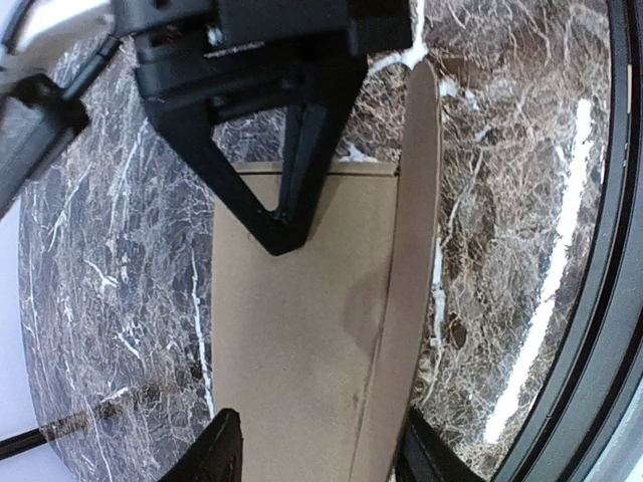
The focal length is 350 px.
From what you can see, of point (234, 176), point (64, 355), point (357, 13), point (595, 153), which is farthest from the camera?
point (64, 355)

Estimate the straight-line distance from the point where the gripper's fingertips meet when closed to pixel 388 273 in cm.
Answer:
6.1

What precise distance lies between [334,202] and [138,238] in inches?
8.28

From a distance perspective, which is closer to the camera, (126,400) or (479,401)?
(479,401)

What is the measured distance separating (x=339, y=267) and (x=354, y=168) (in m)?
0.04

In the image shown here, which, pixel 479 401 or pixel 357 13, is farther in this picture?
pixel 479 401

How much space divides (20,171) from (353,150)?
0.521 ft

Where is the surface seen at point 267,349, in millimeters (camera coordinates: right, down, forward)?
(-21, 50, 156)

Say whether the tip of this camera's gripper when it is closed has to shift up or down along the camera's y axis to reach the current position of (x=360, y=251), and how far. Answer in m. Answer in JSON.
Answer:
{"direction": "up", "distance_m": 0.050}

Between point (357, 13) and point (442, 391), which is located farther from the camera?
point (442, 391)

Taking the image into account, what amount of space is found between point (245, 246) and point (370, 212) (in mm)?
62

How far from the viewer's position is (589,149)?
13.0cm

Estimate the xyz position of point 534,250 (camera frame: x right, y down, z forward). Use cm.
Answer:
(11.0, 0.4, 14.6)

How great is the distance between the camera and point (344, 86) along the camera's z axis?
0.316 ft

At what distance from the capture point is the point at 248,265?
0.519 ft

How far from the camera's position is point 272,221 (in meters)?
0.12

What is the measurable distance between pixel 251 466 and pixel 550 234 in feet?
0.65

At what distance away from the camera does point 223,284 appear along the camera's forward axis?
166 mm

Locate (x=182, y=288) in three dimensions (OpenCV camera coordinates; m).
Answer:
(-0.100, 0.036, 0.250)

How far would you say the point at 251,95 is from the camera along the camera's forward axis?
91mm

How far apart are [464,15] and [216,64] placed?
157 millimetres

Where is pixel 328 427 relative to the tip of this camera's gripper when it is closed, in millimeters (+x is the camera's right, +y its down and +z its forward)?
(4, 30, 49)

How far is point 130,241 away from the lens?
27.9 centimetres

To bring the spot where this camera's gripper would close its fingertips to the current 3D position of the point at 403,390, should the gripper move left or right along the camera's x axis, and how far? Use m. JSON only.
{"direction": "right", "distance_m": 0.024}

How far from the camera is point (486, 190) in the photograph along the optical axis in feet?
0.51

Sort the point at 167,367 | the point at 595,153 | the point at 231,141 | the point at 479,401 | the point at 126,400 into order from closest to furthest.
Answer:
the point at 595,153, the point at 479,401, the point at 231,141, the point at 167,367, the point at 126,400

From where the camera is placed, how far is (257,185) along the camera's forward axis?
0.15 m
